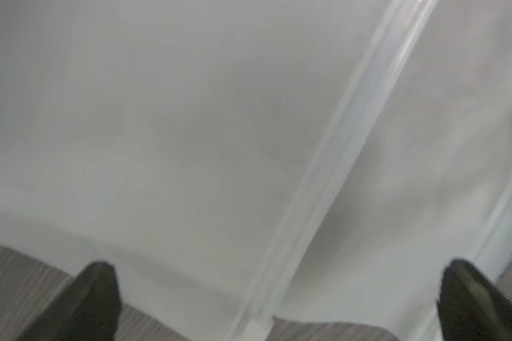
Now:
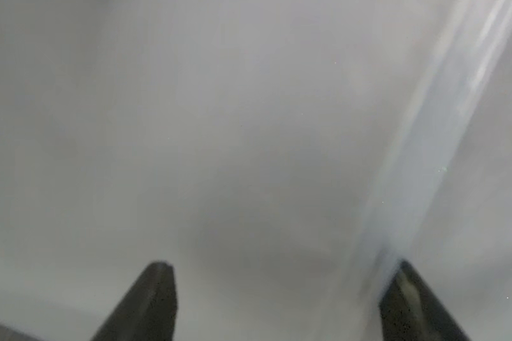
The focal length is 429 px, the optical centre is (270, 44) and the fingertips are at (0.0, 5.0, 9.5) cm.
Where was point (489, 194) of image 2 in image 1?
[404, 147]
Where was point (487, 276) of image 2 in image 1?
[401, 209]
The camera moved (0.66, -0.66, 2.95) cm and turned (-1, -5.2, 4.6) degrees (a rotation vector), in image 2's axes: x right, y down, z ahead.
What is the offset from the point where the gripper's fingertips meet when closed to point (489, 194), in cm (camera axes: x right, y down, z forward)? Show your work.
Same point in image 1: (404, 147)
Lens distortion: small
Corrected for the turn = (404, 147) rotated by (1, 5.2, -4.6) degrees = (455, 130)
Parallax in y = 130 - 194 = -64 px
Pixels from centre = 130 - 44 = 86 px
Depth = (focal length * move down - pixels from centre * move ahead) / parallax = (429 * (-0.66) - 86 * 2.95) / (-64) = (-283.14 - 253.7) / (-64) = -536.84 / (-64) = 8.4 cm
Right of the camera = (x - centre x) * depth / focal length = (489 - 270) * 8.4 / 429 = 4.3 cm
Down from the camera = (y - centre y) * depth / focal length = (194 - 44) * 8.4 / 429 = 2.9 cm
From the fingertips = (right, down, depth) - fingertips = (4.3, 2.9, 8.4) - (0.0, 5.0, 9.5) = (4.3, -2.1, -1.1) cm
Between the fingers? no
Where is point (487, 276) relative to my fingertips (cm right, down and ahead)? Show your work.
Same point in image 1: (401, 209)
Lens distortion: small
Corrected for the turn = (401, 209) rotated by (1, 5.2, -4.6) degrees = (457, 193)
Parallax in y = 193 - 276 = -83 px
Pixels from centre = 193 - 44 = 149 px
Depth = (focal length * move down - pixels from centre * move ahead) / parallax = (429 * (-0.66) - 149 * 2.95) / (-83) = (-283.14 - 439.55) / (-83) = -722.69 / (-83) = 8.7 cm
Right of the camera ~ 4.4 cm
Down from the camera ~ 4.4 cm
From the fingertips = (right, down, depth) - fingertips = (4.4, 4.4, 8.7) - (0.0, 5.0, 9.5) = (4.4, -0.6, -0.8) cm
Between the fingers? maybe
